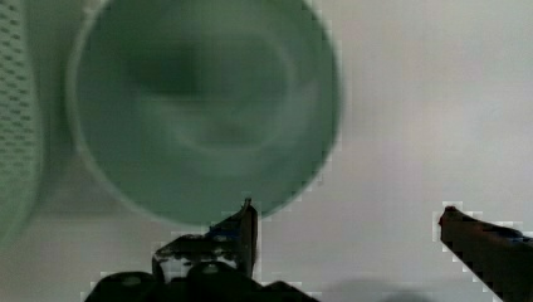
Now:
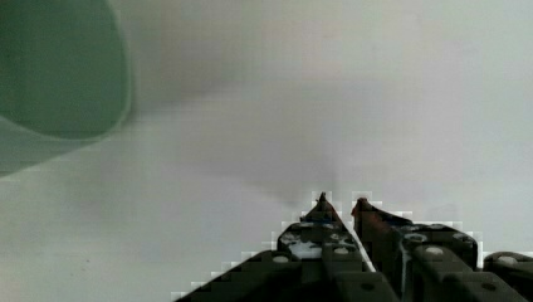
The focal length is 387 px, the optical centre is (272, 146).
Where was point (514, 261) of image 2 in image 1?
on the gripper
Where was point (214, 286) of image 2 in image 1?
on the gripper
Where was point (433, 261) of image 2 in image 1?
on the gripper
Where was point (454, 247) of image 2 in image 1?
on the gripper
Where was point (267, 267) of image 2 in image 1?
on the gripper
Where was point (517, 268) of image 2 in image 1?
on the gripper
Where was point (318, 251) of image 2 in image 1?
on the gripper
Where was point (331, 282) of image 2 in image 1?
on the gripper
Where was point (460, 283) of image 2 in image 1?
on the gripper
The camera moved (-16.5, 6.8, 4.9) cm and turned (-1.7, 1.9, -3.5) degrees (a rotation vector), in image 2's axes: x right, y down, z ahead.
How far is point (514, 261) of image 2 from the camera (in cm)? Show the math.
In image 1: it moves with the camera, so can't triangulate
Depth: about 10.8 cm
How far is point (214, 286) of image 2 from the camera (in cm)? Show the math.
In image 1: it moves with the camera, so can't triangulate
Depth: about 9.5 cm
